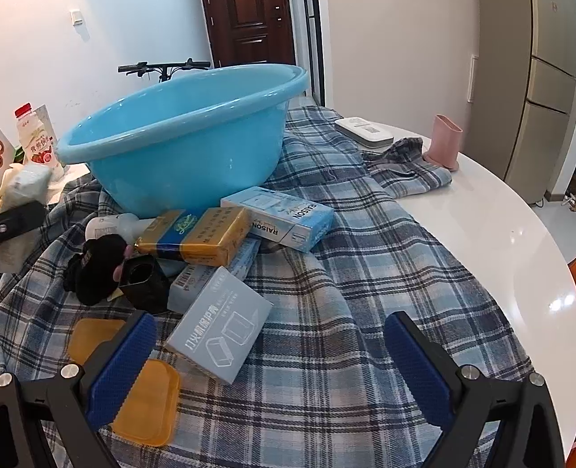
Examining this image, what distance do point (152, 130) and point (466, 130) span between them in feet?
6.454

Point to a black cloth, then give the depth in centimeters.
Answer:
[96, 263], 19.0 centimeters

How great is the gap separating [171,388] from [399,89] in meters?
1.686

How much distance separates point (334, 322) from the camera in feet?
0.575

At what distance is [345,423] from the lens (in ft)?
0.433

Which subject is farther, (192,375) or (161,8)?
(161,8)

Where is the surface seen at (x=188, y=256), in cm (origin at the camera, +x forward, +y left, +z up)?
(19.0, 7.2, -1.7)

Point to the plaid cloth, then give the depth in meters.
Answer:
[337,312], 0.177 meters

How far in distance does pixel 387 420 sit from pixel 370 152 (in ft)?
1.001

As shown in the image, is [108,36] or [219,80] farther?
[108,36]

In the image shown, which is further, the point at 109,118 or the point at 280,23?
the point at 280,23

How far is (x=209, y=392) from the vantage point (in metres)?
0.152

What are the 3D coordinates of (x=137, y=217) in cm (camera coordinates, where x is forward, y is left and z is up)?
(24.9, 15.3, 1.7)

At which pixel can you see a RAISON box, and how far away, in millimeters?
(279, 218), 214 millimeters

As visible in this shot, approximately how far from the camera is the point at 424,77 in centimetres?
127.3

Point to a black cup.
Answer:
(143, 278)

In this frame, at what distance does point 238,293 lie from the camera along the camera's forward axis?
0.567ft

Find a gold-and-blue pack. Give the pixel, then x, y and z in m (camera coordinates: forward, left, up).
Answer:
(194,236), at (0.194, 0.068, -0.002)

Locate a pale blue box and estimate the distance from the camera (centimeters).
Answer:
(221, 330), 15.6 centimeters

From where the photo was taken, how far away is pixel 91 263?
18.9 centimetres

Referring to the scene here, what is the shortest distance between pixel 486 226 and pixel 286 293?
9.02 inches

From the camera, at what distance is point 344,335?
6.47 inches

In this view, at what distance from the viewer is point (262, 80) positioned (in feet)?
1.110
